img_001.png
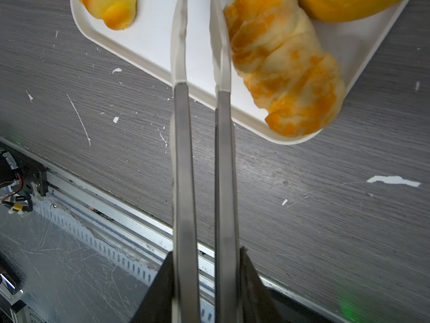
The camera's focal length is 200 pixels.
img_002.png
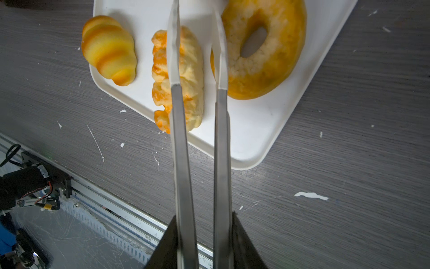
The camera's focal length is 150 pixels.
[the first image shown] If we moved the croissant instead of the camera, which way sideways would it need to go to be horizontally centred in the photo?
left

